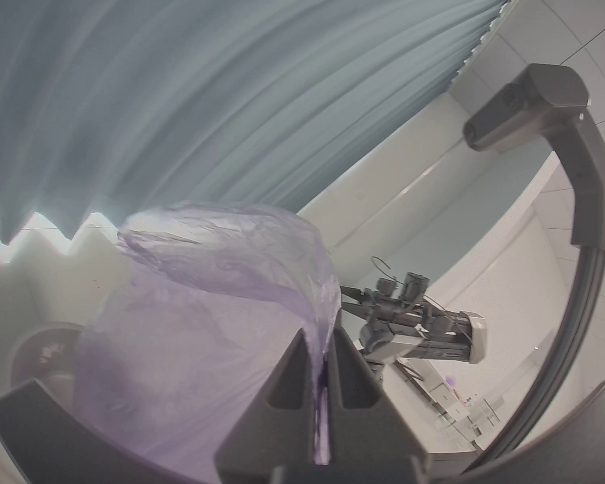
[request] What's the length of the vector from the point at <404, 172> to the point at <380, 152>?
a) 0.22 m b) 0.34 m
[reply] b) 0.34 m
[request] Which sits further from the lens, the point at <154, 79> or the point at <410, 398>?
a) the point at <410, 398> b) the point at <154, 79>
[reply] a) the point at <410, 398>
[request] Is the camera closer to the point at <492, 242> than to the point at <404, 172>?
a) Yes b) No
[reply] a) Yes
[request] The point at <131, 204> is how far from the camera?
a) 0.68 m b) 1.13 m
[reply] a) 0.68 m
